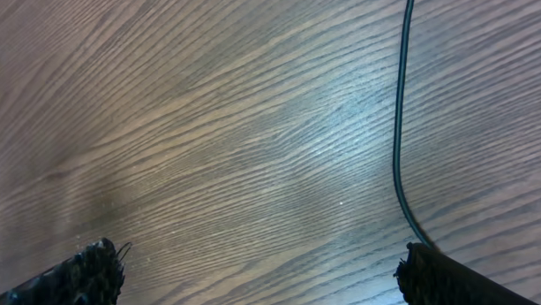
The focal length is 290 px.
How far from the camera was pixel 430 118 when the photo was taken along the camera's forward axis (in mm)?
197

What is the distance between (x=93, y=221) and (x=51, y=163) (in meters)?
0.09

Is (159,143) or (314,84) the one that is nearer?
(314,84)

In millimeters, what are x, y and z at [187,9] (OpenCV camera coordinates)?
(-77, -132, 262)

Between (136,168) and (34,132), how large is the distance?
0.16 meters

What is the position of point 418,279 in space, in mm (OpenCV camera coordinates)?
(46, 40, 89)

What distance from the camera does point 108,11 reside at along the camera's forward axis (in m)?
0.29

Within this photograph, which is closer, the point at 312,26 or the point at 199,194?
the point at 312,26

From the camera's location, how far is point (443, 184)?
195 mm

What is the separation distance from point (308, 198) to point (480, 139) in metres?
0.12

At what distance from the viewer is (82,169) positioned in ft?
1.01

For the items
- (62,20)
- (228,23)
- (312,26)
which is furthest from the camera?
(62,20)

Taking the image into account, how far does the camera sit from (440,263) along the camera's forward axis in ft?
0.26

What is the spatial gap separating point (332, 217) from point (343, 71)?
11.2cm

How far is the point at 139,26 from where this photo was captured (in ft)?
0.92

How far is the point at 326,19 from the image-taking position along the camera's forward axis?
0.724 feet

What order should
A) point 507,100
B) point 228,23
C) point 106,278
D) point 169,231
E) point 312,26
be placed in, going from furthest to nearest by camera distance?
point 169,231 > point 228,23 > point 312,26 > point 507,100 > point 106,278

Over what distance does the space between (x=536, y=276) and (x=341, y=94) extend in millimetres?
170

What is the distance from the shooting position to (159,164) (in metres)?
0.27

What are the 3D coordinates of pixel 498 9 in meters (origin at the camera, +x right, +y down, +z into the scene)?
(0.147, -0.092, 0.184)

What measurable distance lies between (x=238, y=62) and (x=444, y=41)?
0.507 ft

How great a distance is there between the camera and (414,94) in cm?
20.1

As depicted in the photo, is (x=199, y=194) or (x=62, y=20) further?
(x=62, y=20)
